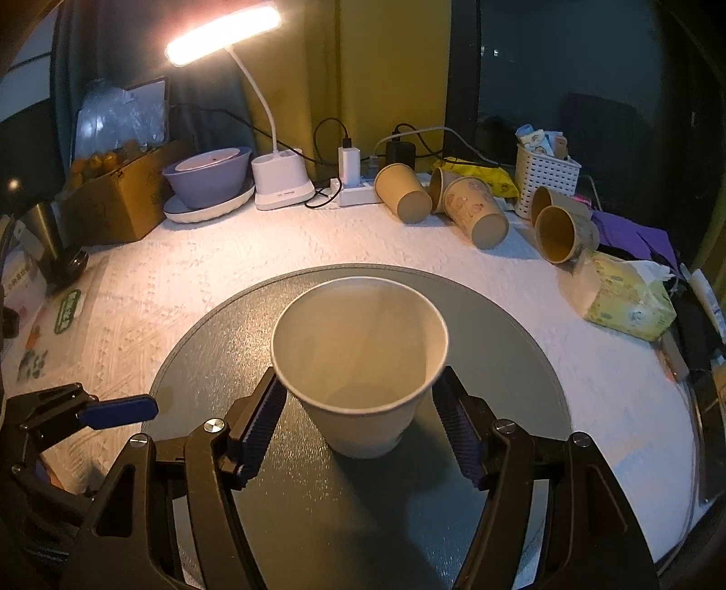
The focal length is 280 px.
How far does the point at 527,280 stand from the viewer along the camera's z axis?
0.880 ft

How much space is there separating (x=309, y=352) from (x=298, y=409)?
6.0 cm

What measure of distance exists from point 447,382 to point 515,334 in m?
0.148

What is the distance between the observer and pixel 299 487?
0.126m

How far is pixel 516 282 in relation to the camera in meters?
0.266

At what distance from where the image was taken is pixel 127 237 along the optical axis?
0.345 metres

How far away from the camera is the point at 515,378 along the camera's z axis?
17.5 centimetres

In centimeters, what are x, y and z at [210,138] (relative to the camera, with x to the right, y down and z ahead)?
(-30.5, -32.5, 44.4)

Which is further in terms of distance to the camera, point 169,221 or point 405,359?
point 169,221

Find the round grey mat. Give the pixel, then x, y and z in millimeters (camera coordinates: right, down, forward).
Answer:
(317, 499), at (-23, 109, 121)

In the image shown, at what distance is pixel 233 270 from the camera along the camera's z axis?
292 millimetres

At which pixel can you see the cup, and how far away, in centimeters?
(360, 363), 14.8 centimeters

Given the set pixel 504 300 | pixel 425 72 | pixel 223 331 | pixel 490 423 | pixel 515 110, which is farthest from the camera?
pixel 515 110

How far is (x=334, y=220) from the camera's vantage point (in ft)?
1.252

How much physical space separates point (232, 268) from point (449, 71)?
0.445 m

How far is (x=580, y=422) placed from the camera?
138 millimetres

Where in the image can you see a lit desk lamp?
(223, 32)

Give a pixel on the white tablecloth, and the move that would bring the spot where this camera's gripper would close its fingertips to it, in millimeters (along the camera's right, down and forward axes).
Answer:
(204, 272), offset (-183, -66, 162)

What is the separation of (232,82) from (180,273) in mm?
350

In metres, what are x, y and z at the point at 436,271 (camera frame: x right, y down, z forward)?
(0.081, -0.027, 0.284)

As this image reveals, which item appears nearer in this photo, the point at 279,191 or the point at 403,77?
the point at 403,77
